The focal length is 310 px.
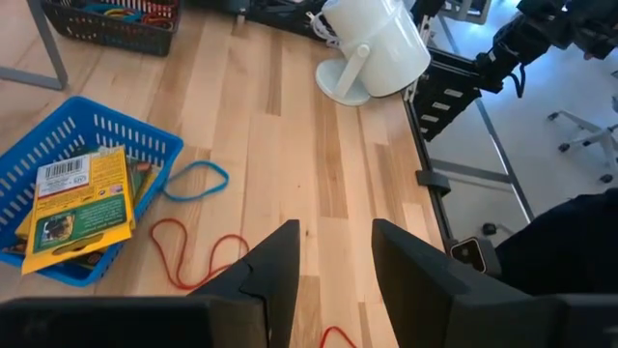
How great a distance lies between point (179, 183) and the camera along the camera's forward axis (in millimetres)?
346

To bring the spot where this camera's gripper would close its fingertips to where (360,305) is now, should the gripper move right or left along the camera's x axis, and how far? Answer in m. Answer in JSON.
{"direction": "right", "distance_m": 0.044}

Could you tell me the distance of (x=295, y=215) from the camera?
375 mm

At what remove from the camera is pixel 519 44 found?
2.014ft

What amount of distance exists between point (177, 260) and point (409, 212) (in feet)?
0.99

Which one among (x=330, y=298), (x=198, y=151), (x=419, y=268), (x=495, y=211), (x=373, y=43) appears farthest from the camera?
(x=495, y=211)

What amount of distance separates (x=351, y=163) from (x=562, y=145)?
271.9 centimetres

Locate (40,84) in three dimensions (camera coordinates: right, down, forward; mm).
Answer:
(-307, -104, 350)

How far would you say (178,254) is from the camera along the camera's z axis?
30.6 centimetres

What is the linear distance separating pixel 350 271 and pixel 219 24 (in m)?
0.44

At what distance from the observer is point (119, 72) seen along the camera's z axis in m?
0.40

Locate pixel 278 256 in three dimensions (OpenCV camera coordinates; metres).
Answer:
(-0.008, 0.019, 0.076)

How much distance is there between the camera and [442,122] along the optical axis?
75.9cm

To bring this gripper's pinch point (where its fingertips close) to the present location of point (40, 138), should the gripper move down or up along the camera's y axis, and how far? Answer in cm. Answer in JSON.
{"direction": "up", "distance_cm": 5.3}

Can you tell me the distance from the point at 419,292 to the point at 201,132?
14.52 inches

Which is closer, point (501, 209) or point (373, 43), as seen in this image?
point (373, 43)

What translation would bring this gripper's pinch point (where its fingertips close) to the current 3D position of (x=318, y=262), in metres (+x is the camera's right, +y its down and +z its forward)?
(-0.002, 0.077, 0.242)

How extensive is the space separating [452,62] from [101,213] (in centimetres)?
69.9

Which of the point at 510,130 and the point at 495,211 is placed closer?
the point at 495,211

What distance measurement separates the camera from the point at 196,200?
1.122ft

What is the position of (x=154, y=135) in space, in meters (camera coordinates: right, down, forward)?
(-0.155, -0.041, 0.309)

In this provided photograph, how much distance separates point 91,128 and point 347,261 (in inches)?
12.11

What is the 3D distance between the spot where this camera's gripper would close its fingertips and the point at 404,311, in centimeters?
3.6

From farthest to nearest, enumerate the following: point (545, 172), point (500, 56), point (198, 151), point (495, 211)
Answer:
point (545, 172) > point (495, 211) > point (500, 56) > point (198, 151)

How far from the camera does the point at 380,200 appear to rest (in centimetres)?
43.1

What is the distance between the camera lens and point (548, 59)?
3311 millimetres
